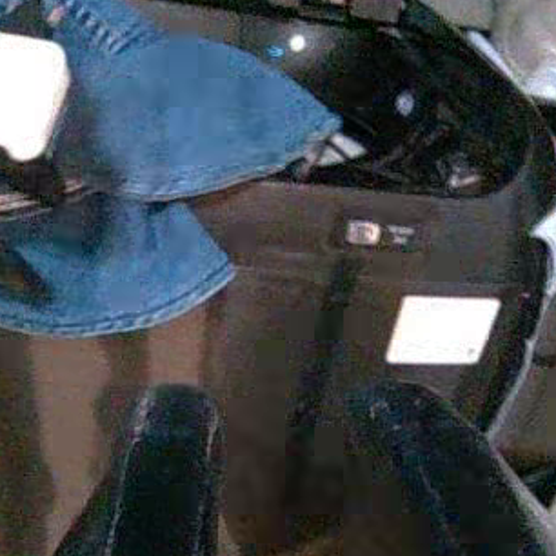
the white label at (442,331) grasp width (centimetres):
6.0
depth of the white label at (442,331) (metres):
0.434
